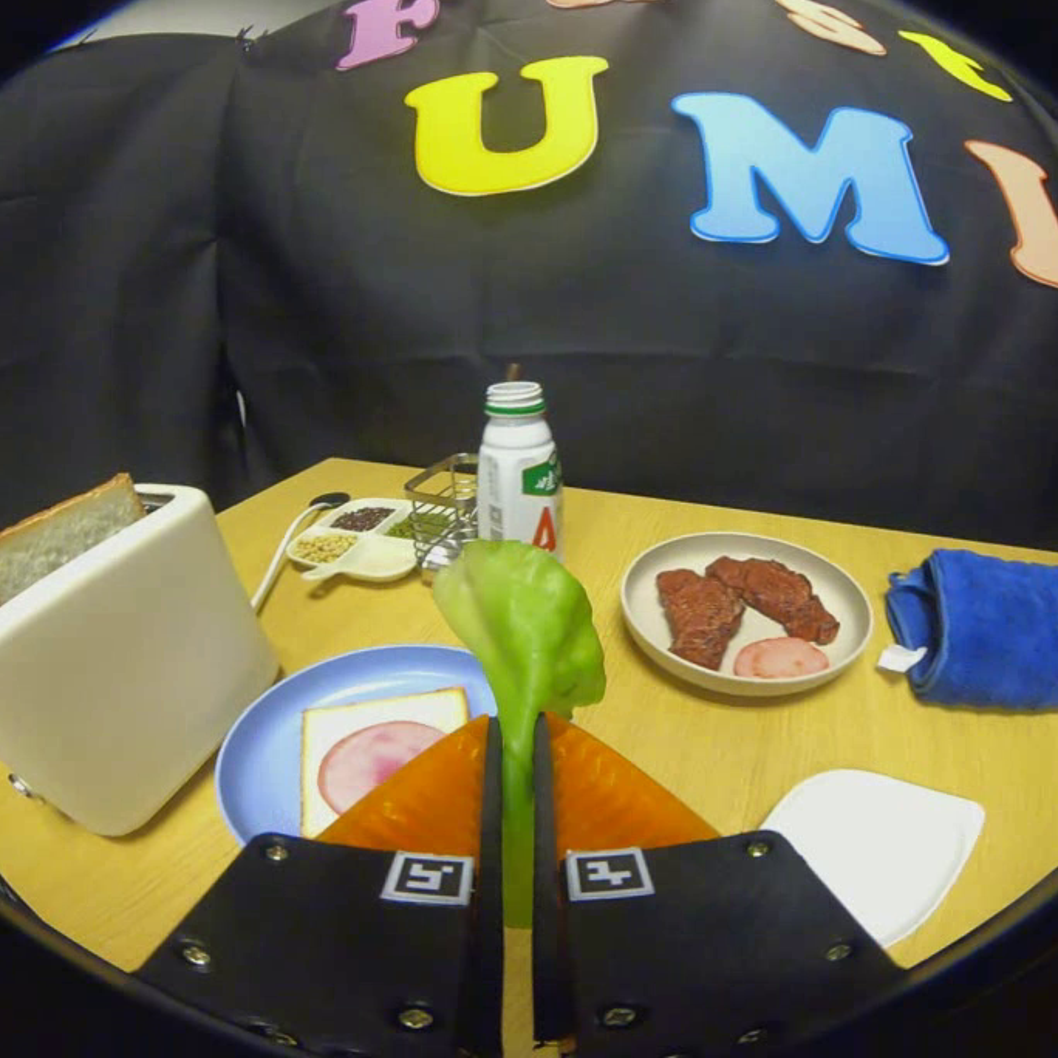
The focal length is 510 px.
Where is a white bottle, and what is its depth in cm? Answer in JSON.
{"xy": [518, 470], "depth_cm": 32.1}
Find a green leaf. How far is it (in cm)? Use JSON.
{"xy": [523, 633], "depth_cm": 15.6}
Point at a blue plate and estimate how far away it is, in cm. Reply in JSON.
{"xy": [268, 741], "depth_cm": 24.0}
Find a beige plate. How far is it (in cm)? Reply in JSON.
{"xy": [846, 633], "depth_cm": 31.3}
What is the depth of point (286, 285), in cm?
69.3
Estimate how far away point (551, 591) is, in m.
0.164
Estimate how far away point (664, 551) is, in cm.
43.9
